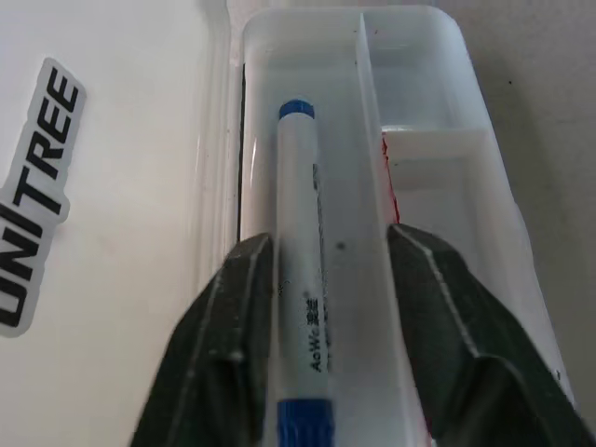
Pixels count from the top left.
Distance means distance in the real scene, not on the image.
line length the point at column 553, row 128 to the point at column 29, row 250: 170 mm.
distant one of the point at column 372, row 113, the point at column 272, row 272: The point at column 372, row 113.
line length the point at column 264, row 194 to the point at column 242, row 169: 11 mm.
the point at column 242, row 169 range from camera: 116 mm.
nearer the camera, the point at column 243, row 77 or the point at column 29, row 250: The point at column 29, row 250.
